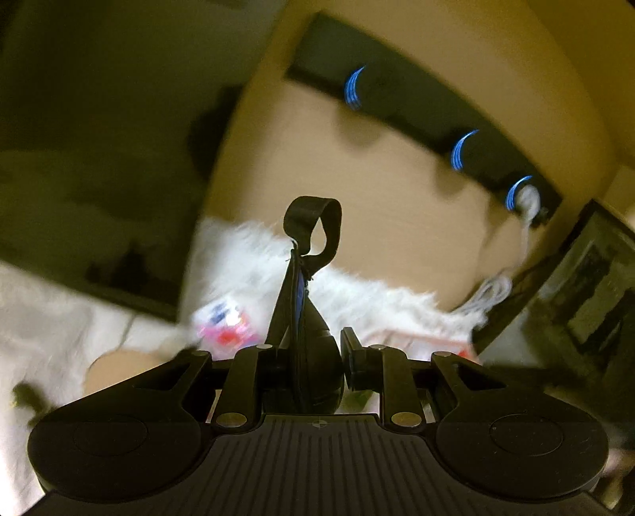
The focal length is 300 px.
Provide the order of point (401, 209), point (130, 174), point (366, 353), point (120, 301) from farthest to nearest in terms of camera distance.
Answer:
point (401, 209) → point (120, 301) → point (130, 174) → point (366, 353)

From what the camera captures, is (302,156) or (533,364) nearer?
(302,156)

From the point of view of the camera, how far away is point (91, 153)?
158 millimetres

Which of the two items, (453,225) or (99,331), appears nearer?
(99,331)

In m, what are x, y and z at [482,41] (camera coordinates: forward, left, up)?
(0.252, -0.206, 0.279)

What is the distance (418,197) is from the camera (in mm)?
383

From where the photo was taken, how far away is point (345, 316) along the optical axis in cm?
40.3

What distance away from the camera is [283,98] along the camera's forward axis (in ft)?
0.93

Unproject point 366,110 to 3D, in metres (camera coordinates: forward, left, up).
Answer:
(0.284, -0.051, 0.162)

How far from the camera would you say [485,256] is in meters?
0.47

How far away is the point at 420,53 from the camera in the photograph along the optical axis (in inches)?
10.36

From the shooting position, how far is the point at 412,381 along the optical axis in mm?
74

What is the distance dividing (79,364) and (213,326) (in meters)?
0.17

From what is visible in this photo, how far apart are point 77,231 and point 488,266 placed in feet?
1.97

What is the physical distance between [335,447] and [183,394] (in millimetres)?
41

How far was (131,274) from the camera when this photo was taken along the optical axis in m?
0.22

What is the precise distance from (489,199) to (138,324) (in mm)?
516

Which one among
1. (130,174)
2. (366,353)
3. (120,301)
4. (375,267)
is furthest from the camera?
(375,267)

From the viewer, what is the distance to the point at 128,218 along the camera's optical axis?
0.627 feet

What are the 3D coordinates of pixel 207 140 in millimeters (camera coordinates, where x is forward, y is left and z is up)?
(179, 76, 82)

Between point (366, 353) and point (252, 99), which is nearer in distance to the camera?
point (366, 353)

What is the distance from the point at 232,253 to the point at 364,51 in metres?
0.27

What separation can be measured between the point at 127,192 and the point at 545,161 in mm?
554
